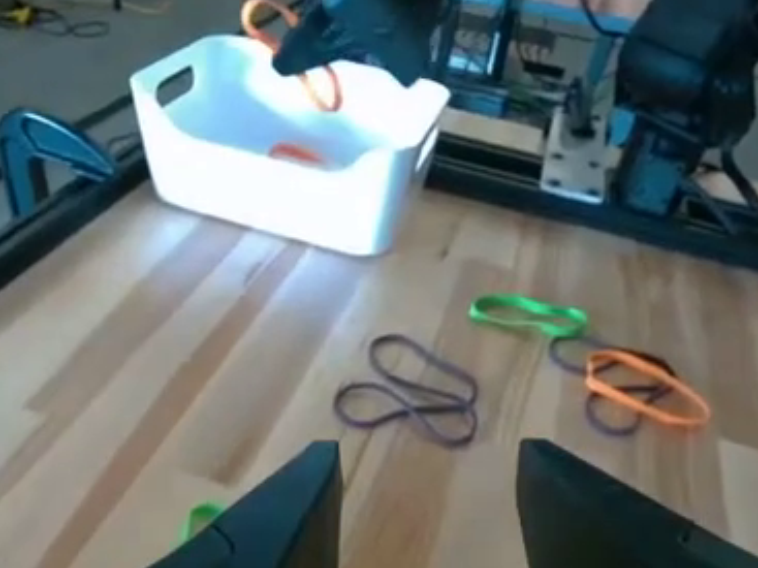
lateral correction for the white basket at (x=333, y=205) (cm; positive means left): 4
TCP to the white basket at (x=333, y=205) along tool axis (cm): 34
